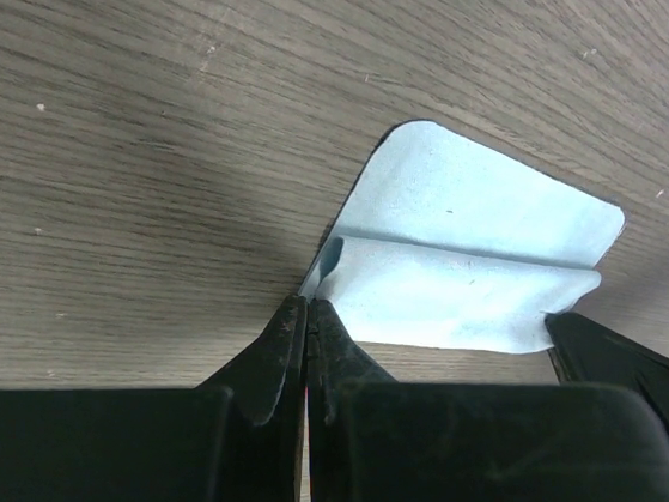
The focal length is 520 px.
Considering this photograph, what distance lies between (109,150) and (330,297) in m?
0.077

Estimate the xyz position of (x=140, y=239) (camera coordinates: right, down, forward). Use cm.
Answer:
(-4.4, -0.3, 11.4)

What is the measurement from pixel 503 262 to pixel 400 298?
0.043 meters

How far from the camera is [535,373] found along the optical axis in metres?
0.258

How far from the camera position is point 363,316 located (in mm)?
166

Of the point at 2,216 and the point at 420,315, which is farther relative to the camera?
the point at 420,315

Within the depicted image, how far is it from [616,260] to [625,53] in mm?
103

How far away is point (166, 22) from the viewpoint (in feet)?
0.300

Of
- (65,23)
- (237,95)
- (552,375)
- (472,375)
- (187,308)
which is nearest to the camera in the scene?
(65,23)

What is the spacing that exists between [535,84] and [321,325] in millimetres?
89

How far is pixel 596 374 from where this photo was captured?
0.689ft

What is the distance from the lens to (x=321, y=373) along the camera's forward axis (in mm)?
89

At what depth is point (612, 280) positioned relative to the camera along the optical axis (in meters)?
0.237

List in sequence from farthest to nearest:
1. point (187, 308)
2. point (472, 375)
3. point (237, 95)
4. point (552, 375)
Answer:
1. point (552, 375)
2. point (472, 375)
3. point (187, 308)
4. point (237, 95)

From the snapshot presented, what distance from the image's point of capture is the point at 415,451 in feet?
0.104

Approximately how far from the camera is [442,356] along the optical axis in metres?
0.208

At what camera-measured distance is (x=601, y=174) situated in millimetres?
184

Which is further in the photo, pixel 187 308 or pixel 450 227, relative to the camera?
pixel 450 227

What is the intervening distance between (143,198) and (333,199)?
1.88 inches

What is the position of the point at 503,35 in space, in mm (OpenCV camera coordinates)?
(42, -53, 129)

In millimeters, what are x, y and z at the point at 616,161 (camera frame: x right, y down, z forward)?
(99, -31, 184)

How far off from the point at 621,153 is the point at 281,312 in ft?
0.440

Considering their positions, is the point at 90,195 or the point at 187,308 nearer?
the point at 90,195
